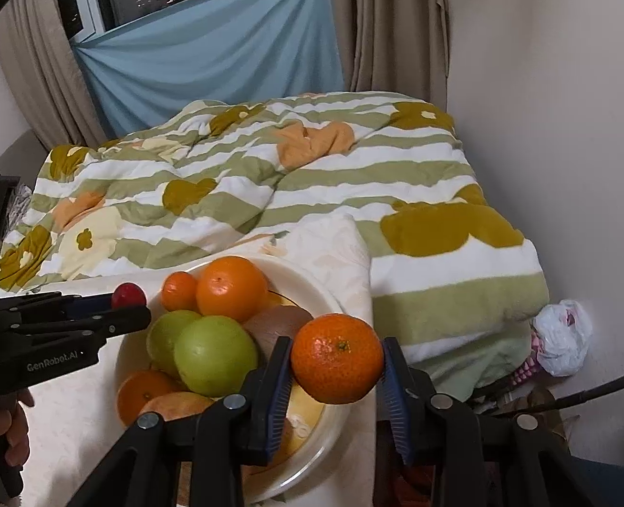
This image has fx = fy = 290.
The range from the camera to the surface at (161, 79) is 1154 millimetres.
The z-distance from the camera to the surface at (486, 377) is 463 millimetres.
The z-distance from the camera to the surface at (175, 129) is 1003 millimetres.
